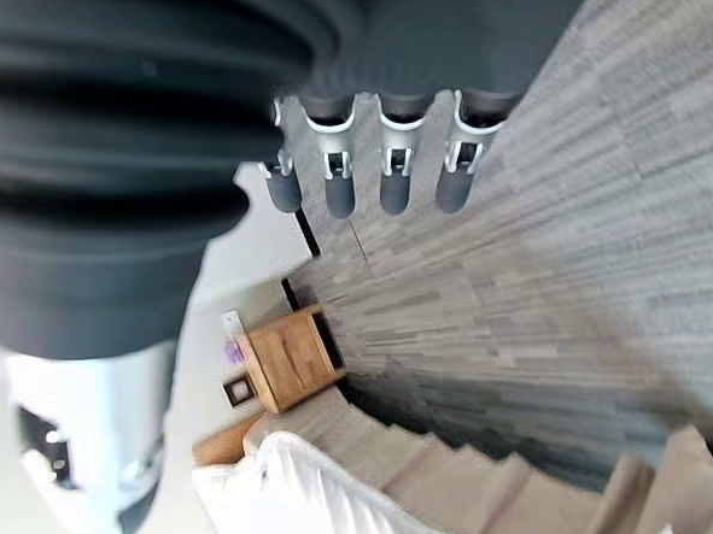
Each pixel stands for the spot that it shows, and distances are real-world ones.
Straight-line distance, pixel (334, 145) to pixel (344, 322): 1.454m.
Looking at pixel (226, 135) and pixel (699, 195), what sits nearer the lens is pixel (226, 135).
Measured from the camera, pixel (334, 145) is 0.142m away.
